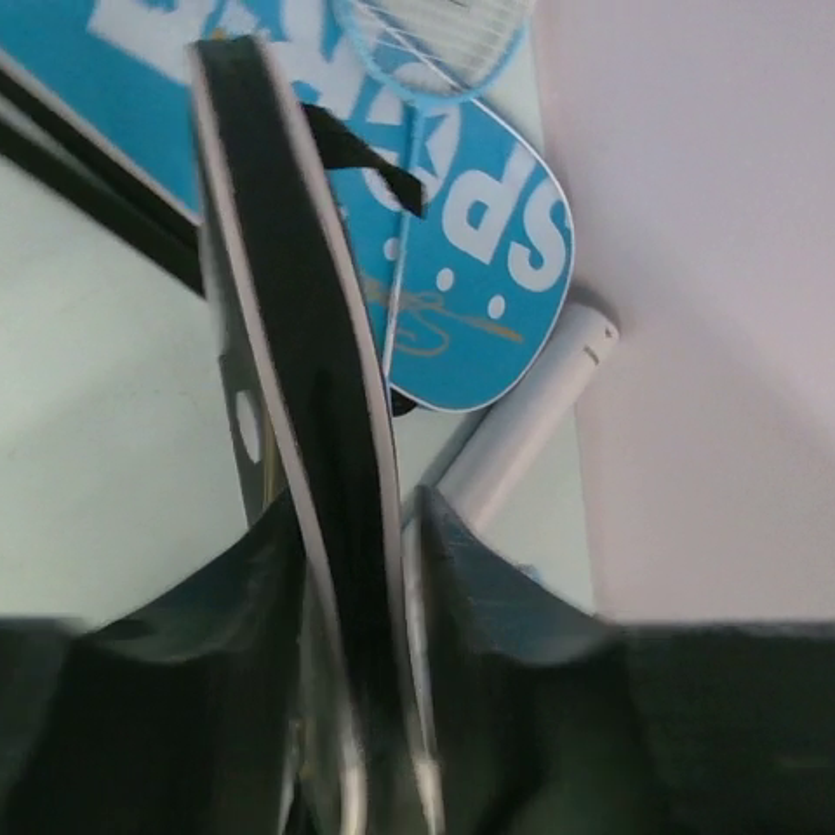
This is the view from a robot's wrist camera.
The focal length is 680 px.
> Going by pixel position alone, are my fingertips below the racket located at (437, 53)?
Yes.
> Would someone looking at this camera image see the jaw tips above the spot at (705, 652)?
Yes.
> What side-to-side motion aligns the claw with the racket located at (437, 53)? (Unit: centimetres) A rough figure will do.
Right by 5 cm.
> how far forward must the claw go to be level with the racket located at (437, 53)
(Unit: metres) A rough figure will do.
0.44 m.
